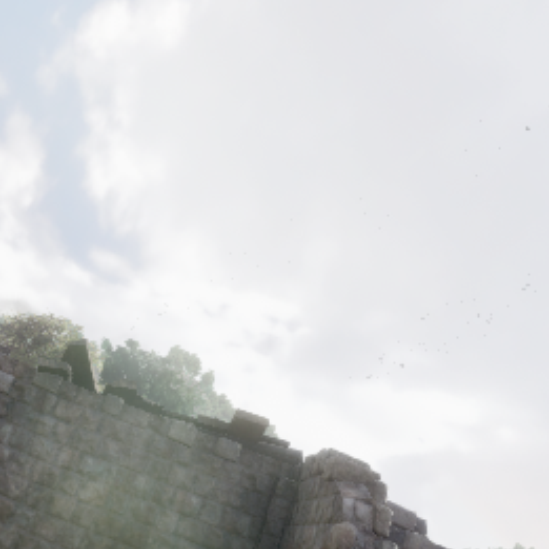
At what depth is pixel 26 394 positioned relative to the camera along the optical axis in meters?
13.4

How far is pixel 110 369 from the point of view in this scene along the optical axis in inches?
1543

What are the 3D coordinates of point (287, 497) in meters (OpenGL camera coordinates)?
(0.08, -4.27, -13.78)

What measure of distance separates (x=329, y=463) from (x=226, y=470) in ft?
10.8

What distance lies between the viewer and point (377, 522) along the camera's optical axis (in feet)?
33.0

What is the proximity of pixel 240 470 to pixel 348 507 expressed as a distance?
167 inches

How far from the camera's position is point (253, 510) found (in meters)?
13.8

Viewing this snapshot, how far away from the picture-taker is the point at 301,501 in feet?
42.4

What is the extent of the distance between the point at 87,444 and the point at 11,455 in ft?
4.85

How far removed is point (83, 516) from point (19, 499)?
1248 millimetres

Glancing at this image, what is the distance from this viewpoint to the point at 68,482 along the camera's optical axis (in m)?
13.1

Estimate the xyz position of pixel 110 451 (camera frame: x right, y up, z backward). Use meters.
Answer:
(-3.39, -3.50, -13.50)

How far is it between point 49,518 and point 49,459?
1.05 m

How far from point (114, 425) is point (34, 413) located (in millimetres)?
1635

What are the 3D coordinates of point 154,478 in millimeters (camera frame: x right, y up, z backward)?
(-2496, -3986, -13536)

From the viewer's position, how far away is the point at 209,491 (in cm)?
1374

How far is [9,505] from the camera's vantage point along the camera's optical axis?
12.7 m

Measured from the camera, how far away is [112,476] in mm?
13342
